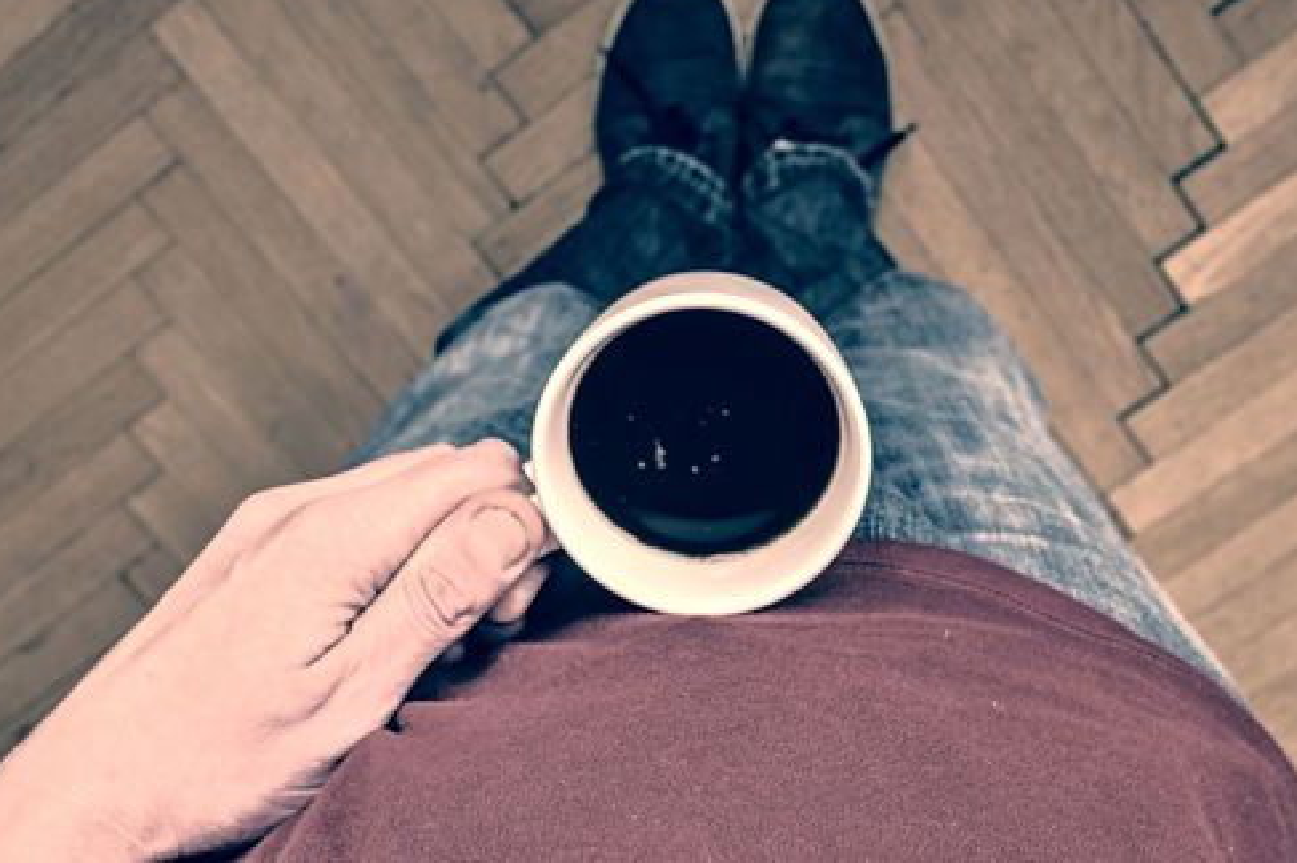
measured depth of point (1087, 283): 0.717 m
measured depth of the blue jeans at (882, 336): 0.627 m
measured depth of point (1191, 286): 0.717 m
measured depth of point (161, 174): 0.725 m
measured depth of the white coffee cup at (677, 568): 0.443 m
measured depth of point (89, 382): 0.732 m
